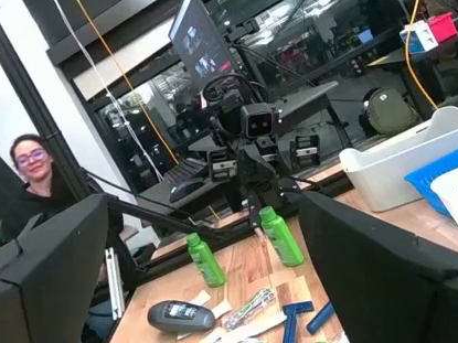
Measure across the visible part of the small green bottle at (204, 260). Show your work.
Physical size ≈ 10.0 cm
Opposite edges: (189, 234), (219, 285)
Apparent size = √((219 - 189)² + (285 - 234)²) = 59 px
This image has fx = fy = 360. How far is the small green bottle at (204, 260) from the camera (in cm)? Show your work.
Distance from the camera = focal length × physical size / apparent size = 360 × 10.0 / 59 = 61.0 cm
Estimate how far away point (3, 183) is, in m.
2.755
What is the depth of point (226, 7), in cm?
361.9
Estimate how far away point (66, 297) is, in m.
0.076
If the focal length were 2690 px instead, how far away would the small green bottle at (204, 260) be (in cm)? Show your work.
Distance from the camera = focal length × physical size / apparent size = 2690 × 10.0 / 59 = 455.9 cm
